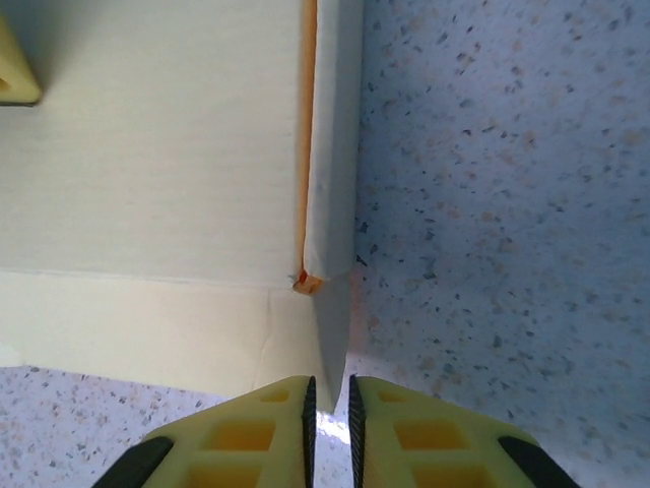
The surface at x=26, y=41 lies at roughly 4.3 inches from the camera.
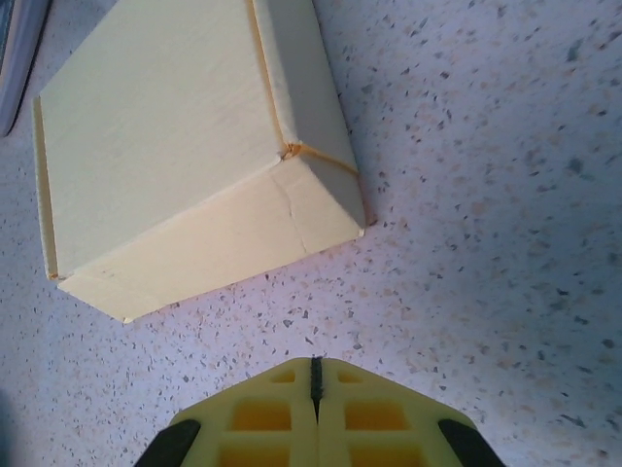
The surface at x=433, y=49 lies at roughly 5.0 inches from the camera.
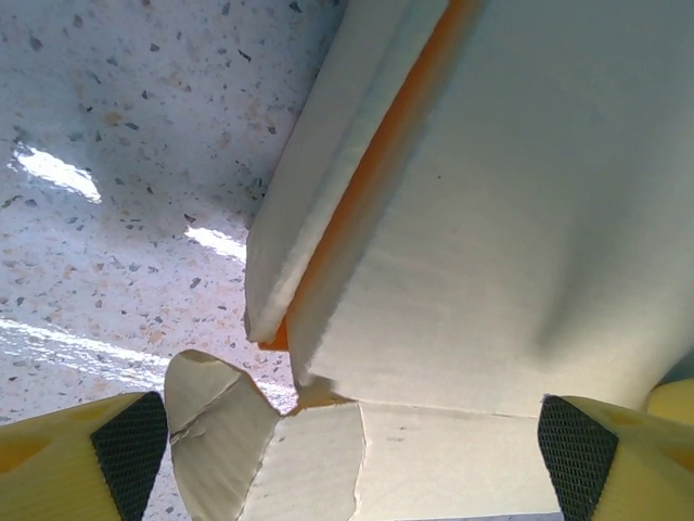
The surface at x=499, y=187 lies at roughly 3.1 inches from the camera.
